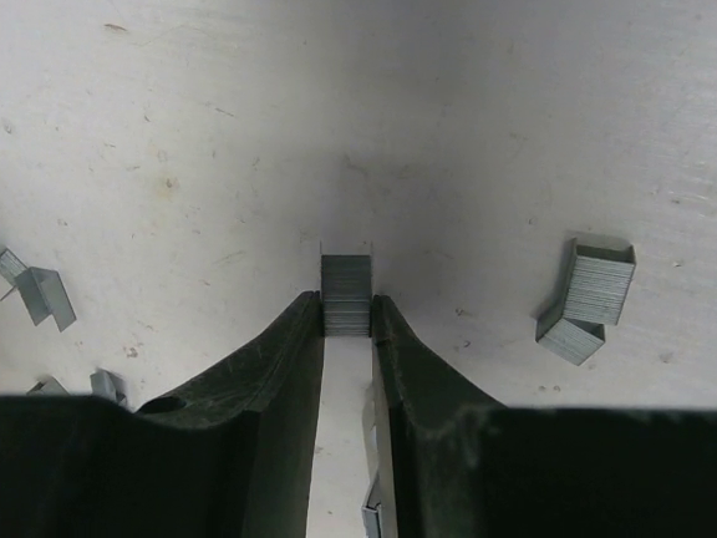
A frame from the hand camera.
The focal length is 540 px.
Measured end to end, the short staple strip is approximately 2 cm.
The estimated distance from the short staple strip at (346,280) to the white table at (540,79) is 7 cm.
